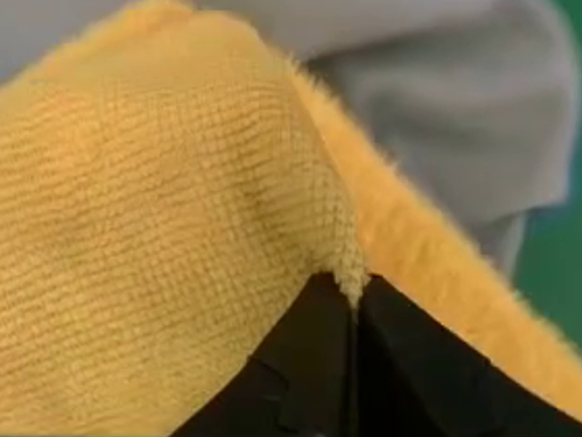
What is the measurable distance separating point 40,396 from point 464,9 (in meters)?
0.125

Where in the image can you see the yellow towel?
[309, 235]

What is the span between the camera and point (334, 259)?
10.3cm

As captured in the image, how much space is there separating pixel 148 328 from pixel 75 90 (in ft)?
0.131

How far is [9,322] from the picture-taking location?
0.335ft

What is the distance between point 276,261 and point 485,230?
91 mm

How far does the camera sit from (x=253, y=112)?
0.105 m

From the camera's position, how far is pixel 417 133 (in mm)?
169

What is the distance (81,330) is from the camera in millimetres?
105

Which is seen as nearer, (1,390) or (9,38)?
(1,390)

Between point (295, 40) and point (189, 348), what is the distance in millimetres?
80

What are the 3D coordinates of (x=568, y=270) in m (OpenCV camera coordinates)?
(0.082, 0.015, 0.202)

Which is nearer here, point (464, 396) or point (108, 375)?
point (464, 396)

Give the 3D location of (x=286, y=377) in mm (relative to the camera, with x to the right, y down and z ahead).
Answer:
(-1, 17, 71)

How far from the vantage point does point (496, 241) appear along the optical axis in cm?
18.2

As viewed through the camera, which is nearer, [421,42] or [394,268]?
[394,268]

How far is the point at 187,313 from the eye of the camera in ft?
0.354

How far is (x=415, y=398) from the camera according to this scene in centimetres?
6.7
